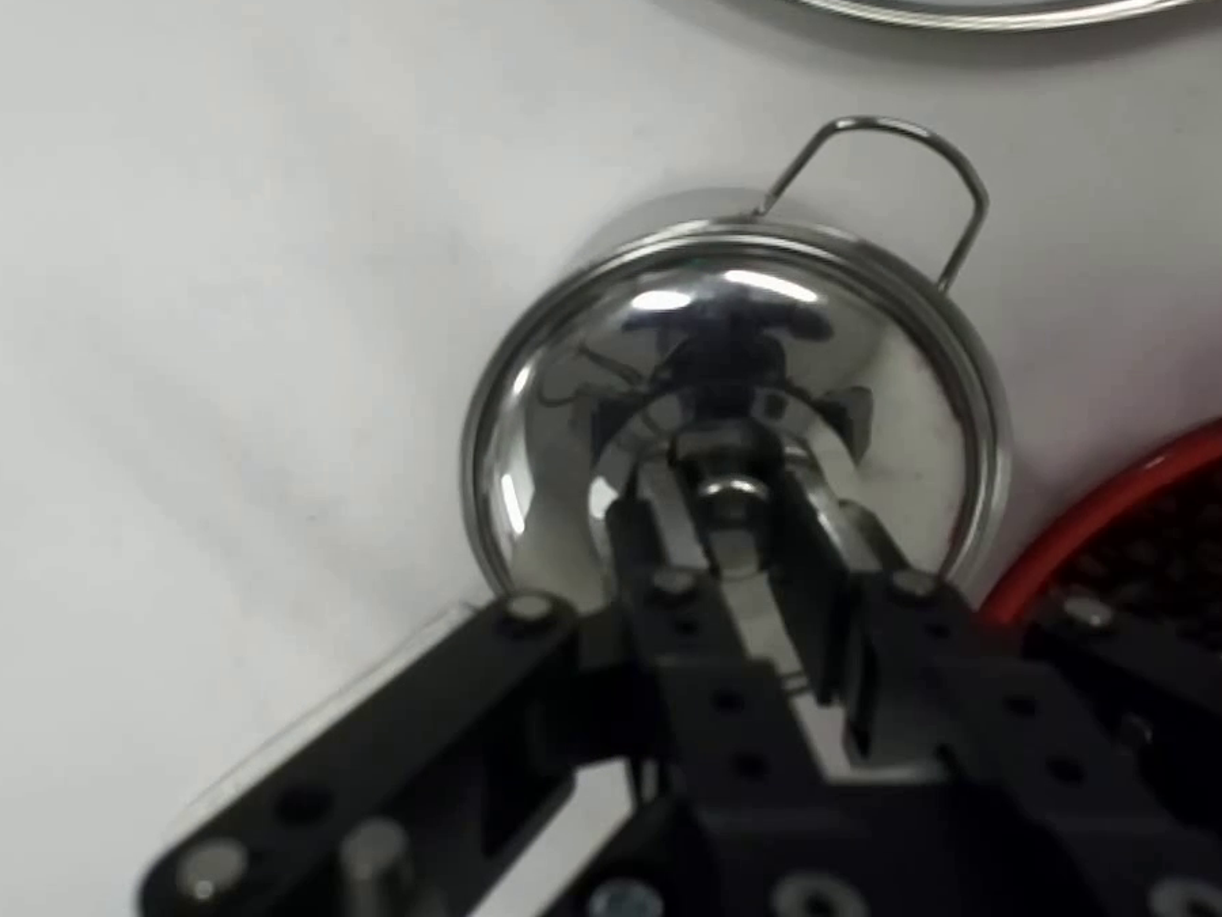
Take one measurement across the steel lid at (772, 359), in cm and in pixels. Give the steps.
Physical size ≈ 9.3 cm
Opposite edges: (483, 379), (981, 346)
Size in pixels = √((981 − 483)² + (379 − 346)²) = 499 px
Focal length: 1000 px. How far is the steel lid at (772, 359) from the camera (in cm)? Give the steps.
Distance from the camera = focal length × physical size ÷ size in pixels = 1000 × 9.3 ÷ 499 = 18.6 cm
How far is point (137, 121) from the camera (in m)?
0.24
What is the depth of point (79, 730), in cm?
31.0
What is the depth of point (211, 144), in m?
0.24
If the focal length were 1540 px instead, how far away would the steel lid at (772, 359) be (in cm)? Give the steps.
Distance from the camera = focal length × physical size ÷ size in pixels = 1540 × 9.3 ÷ 499 = 28.7 cm
